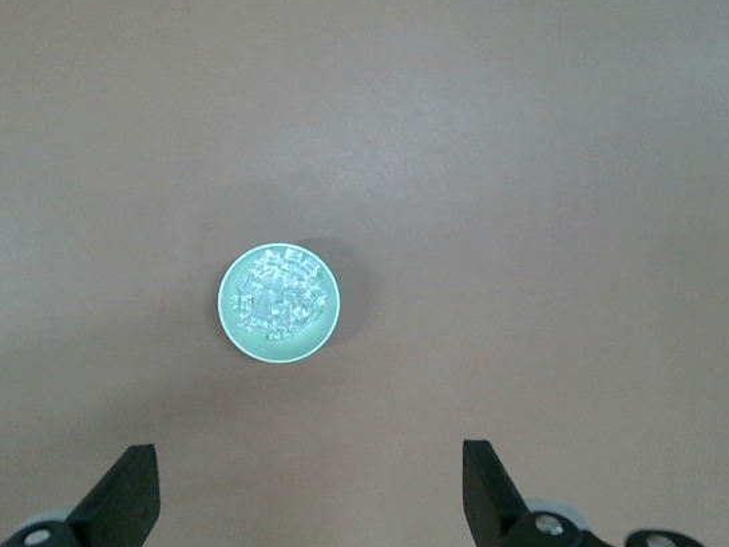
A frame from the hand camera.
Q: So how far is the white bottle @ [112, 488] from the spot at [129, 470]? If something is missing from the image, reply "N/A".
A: N/A
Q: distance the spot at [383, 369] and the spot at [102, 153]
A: Approx. 42.3 cm
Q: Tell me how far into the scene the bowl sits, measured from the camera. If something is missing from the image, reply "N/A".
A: Approx. 58.4 cm
